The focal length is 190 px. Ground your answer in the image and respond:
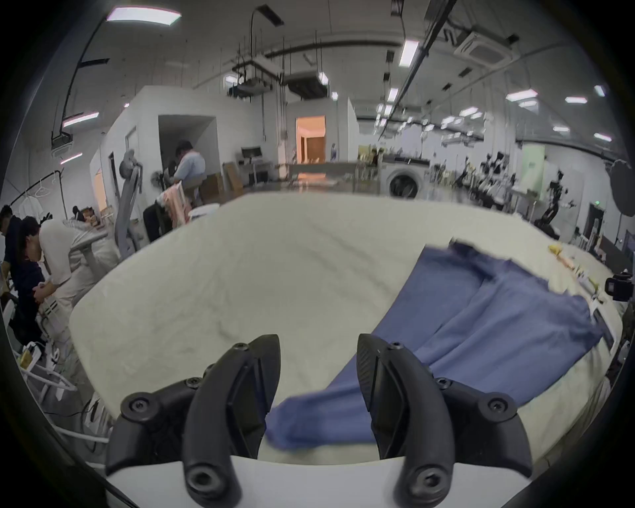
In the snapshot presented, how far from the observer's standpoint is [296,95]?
17.499ft

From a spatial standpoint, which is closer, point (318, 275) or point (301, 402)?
point (301, 402)

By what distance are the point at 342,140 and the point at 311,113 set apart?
1.525 m

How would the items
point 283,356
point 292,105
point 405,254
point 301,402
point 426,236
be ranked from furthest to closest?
point 292,105, point 426,236, point 405,254, point 283,356, point 301,402

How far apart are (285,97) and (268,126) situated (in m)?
1.391

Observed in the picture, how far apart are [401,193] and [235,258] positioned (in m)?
2.189

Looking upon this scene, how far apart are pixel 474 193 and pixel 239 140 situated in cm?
743.5

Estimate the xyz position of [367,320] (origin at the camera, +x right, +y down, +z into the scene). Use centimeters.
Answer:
(7.6, 10.1, 27.0)

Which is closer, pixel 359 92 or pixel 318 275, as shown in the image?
pixel 318 275

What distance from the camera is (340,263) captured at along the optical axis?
0.405 metres

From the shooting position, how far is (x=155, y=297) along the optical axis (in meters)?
0.290

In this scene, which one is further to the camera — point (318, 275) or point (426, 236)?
point (426, 236)

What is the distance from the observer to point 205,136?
4110mm

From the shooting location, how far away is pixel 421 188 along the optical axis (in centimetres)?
186.6

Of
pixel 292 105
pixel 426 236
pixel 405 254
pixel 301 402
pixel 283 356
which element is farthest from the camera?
pixel 292 105

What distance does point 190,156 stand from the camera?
1480 millimetres

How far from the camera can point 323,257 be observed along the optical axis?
422 mm

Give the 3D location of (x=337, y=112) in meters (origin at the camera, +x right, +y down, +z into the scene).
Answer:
(0.690, -4.981, 5.364)

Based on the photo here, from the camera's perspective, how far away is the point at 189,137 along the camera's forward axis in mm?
4145

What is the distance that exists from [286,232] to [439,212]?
747 mm

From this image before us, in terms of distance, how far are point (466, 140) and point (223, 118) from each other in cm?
923.3

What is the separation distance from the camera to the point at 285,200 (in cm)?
91.0

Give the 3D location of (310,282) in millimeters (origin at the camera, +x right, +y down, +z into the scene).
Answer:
(-14, 53, 347)
